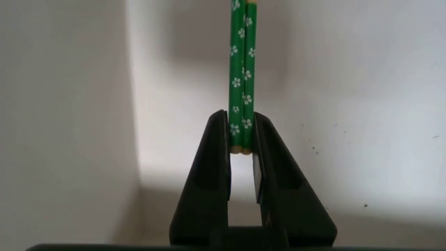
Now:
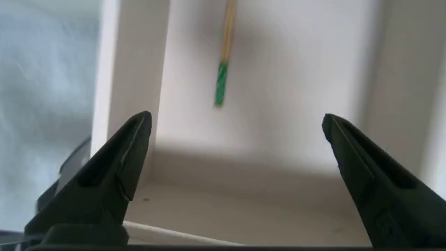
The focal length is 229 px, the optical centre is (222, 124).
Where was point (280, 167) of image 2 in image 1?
[364, 212]
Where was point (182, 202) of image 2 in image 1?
out of view
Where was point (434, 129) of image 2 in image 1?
out of view
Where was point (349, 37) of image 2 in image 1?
out of view
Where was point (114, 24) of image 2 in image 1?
out of view
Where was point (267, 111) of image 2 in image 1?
[340, 112]
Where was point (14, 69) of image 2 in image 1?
out of view
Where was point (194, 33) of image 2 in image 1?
out of view
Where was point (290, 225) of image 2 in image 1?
out of view
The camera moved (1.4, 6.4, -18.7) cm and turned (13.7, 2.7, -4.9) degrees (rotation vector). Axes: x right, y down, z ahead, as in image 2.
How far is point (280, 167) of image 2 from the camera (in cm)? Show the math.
In image 1: (364, 212)
Lens distortion: small
With the camera's turn undone = (364, 212) rotated by (-13.7, -2.7, 4.9) degrees = (357, 292)
Parallax in y = 292 - 167 = 125 px
Pixels from centre = 292 - 124 = 168 px
Depth = (focal length · move down - pixels from centre · move ahead) / parallax = (229 · 6.4 - 168 · (-18.7)) / 125 = (1465.6 - (-3141.6)) / 125 = 4607.2 / 125 = 36.9 cm
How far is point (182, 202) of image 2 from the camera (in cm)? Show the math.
In image 1: out of view, so can't triangulate
Depth by eye ≈ 30.7 cm
